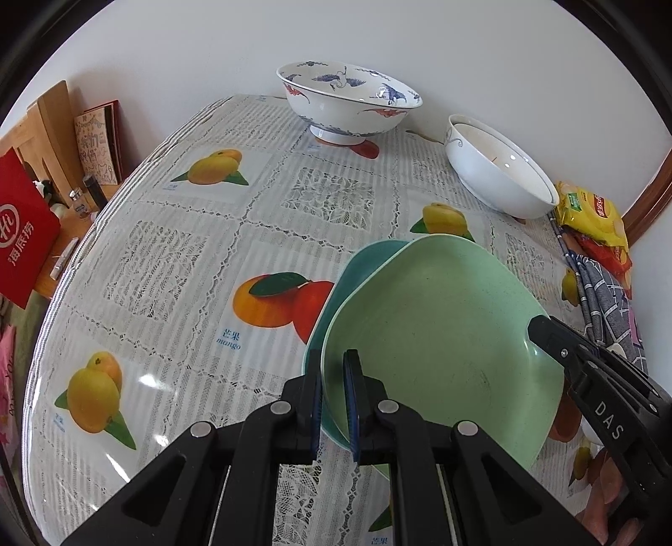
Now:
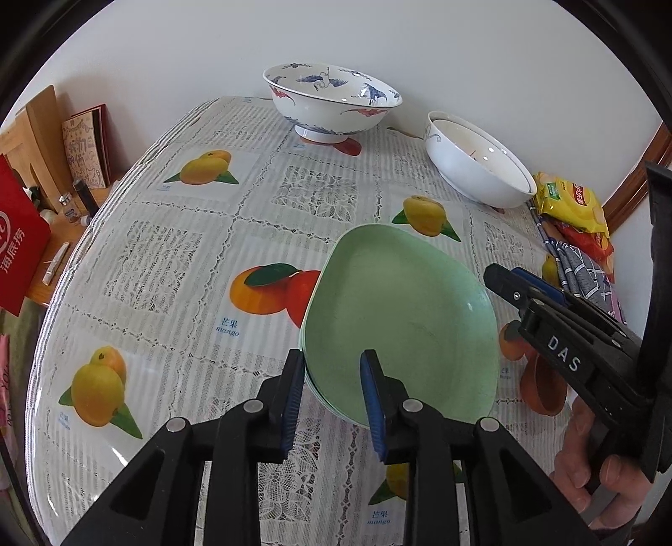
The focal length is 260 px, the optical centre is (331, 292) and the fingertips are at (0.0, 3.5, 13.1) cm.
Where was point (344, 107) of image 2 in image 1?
[361, 107]
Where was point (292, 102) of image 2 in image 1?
[306, 100]
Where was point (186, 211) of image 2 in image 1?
[192, 212]
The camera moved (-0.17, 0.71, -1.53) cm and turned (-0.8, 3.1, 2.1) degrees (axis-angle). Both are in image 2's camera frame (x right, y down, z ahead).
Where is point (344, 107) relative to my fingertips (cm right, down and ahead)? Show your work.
Match in image 1: (361, 107)
Lens distortion: too large to triangulate
Depth by eye ≈ 21.8 cm
Right of the camera ≈ 1.3 cm
Down from the camera ≈ -19.1 cm
Offset = (right, down, depth) - fingertips = (1.3, -19.1, 21.8) - (0.0, 3.5, 13.1) = (1.3, -22.6, 8.7) cm
Would closing now pinch that exact spot? no
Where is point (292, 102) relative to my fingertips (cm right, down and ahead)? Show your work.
Match in image 1: (306, 100)
Lens distortion: too large to triangulate
Depth by eye ≈ 22.4 cm
Right of the camera ≈ -4.3 cm
Down from the camera ≈ -20.7 cm
Offset = (right, down, depth) - fingertips = (-4.3, -20.7, 22.4) - (0.0, 3.5, 13.1) = (-4.3, -24.2, 9.3) cm
Would closing now pinch that exact spot? no
